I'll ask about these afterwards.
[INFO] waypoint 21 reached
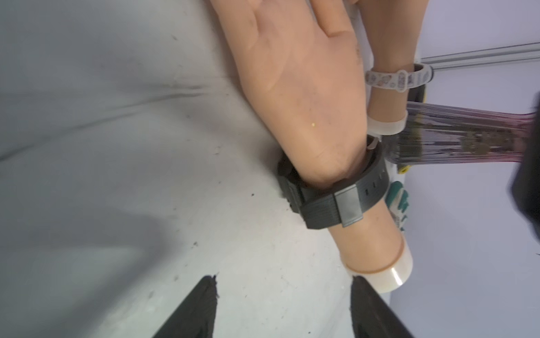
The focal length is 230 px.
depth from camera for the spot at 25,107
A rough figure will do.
7 cm
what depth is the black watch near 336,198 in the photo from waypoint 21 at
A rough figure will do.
13 cm
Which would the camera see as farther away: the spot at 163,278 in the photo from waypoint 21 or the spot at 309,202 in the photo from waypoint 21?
The spot at 309,202 in the photo from waypoint 21
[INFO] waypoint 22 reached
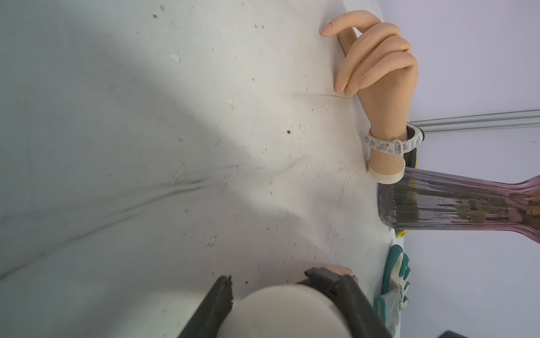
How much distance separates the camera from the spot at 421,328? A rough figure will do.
59 cm
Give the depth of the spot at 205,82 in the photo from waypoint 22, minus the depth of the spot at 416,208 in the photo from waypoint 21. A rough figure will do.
-54 cm
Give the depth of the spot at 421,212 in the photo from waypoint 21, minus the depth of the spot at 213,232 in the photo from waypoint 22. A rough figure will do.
52 cm
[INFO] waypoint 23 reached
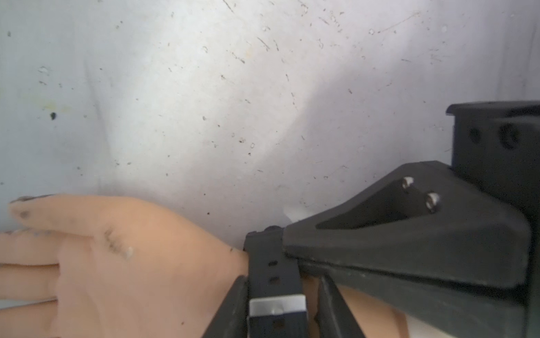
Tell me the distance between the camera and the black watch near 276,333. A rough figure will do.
8 cm
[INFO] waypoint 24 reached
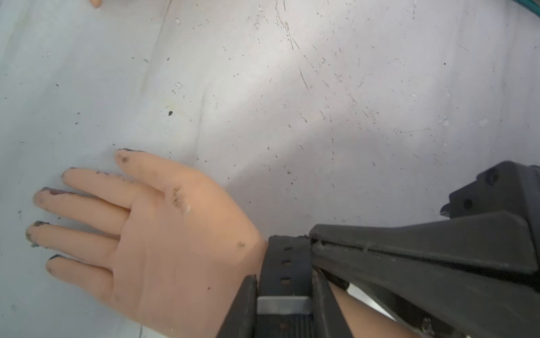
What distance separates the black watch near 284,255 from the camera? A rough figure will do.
10 cm
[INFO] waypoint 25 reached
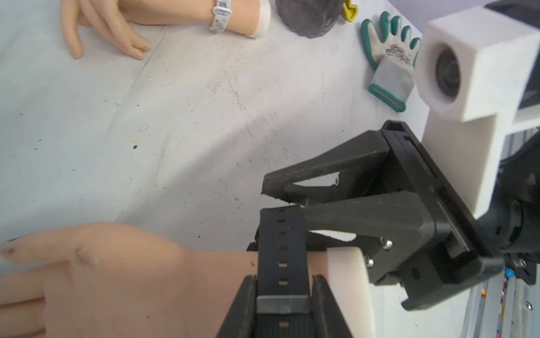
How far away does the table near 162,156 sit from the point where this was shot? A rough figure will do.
23 cm
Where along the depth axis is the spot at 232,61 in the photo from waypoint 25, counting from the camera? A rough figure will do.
30 cm
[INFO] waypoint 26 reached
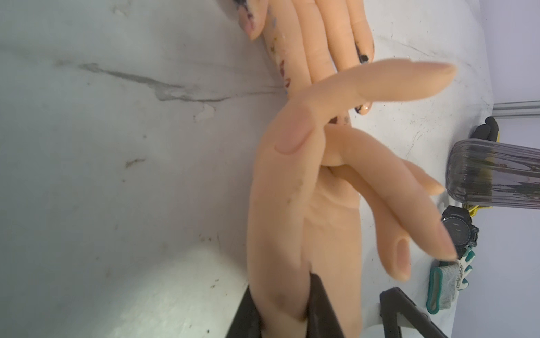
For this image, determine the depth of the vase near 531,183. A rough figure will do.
31 cm
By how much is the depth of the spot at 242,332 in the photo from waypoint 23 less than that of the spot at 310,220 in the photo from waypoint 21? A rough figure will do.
6 cm
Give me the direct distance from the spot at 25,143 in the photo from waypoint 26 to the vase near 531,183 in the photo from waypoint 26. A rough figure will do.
51 cm
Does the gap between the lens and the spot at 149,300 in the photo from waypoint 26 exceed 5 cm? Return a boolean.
True
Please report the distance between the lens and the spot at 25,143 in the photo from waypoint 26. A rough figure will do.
8 cm
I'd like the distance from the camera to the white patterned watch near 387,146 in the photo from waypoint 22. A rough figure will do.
27 cm
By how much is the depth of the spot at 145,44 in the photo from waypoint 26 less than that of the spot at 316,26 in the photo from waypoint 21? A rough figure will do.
4 cm
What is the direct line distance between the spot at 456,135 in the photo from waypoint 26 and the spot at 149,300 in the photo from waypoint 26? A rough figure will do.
49 cm
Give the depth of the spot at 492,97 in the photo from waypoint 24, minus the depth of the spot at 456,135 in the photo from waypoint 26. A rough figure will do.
-19 cm
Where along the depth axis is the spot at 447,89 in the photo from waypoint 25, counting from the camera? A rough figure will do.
9 cm
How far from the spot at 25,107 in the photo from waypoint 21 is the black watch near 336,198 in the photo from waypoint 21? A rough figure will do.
12 cm
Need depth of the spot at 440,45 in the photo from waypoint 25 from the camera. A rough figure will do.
8 cm
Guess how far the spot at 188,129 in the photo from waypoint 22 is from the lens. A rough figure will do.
11 cm
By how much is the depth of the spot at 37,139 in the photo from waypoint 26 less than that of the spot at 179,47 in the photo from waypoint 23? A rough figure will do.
5 cm
